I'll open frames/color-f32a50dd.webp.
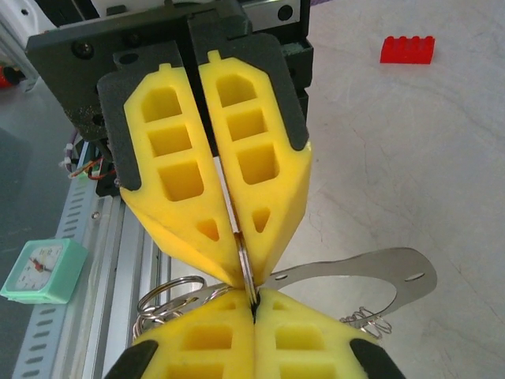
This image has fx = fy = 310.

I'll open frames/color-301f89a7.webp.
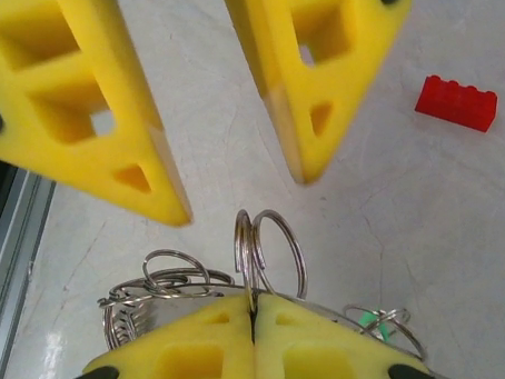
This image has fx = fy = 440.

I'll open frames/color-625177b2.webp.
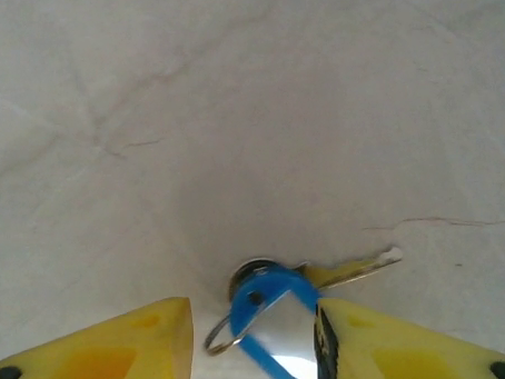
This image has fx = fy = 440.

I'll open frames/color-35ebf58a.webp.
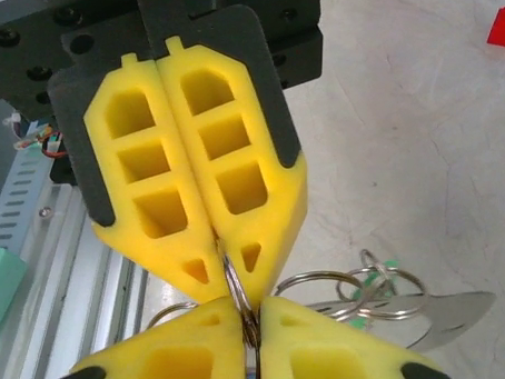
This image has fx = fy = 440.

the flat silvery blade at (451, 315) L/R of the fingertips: right
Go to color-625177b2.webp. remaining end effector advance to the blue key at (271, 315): 1 cm
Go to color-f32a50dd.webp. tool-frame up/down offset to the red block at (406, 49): 6 cm up
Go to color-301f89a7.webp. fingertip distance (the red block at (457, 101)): 35 cm
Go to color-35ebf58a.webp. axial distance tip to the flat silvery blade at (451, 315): 13 cm
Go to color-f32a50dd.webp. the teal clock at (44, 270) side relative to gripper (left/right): left
